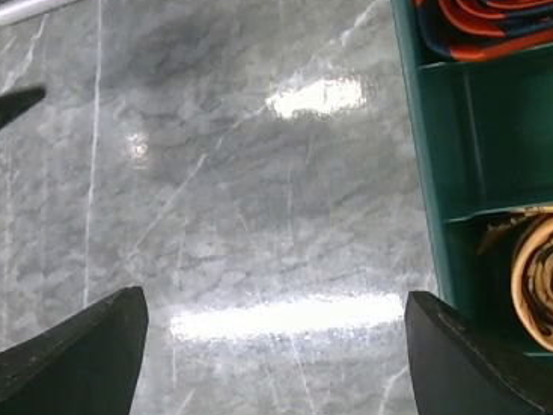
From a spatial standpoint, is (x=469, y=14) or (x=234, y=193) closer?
(x=469, y=14)

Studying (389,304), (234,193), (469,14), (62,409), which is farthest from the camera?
(234,193)

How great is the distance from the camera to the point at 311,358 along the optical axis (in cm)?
35.0

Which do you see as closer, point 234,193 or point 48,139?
point 234,193

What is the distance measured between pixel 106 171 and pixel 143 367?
0.444 ft

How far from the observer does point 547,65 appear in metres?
0.27

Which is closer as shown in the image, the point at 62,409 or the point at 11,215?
the point at 62,409

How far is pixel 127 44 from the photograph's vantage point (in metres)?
0.37

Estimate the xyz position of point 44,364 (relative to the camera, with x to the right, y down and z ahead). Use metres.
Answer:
(-0.037, 0.025, 0.094)

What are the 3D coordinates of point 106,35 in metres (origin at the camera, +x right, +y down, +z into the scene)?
(-0.106, -0.107, 0.377)

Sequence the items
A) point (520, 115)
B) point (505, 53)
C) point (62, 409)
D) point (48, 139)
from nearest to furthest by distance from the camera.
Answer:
point (62, 409)
point (505, 53)
point (520, 115)
point (48, 139)

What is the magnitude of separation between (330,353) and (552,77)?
0.621ft

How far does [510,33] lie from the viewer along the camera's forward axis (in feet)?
0.74

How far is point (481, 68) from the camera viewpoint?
11.15 inches

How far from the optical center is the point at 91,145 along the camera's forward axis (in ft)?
1.29

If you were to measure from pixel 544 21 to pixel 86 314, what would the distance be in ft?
0.64

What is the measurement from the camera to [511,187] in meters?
0.29

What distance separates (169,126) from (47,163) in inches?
4.13

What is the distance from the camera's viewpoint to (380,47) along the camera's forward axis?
30.7 centimetres

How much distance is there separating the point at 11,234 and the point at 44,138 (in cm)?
8.1

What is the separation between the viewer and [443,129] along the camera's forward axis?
0.26 meters

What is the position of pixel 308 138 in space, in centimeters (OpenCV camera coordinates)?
(1.8, -3.8, 33.1)

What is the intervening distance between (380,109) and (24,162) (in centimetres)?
25.7
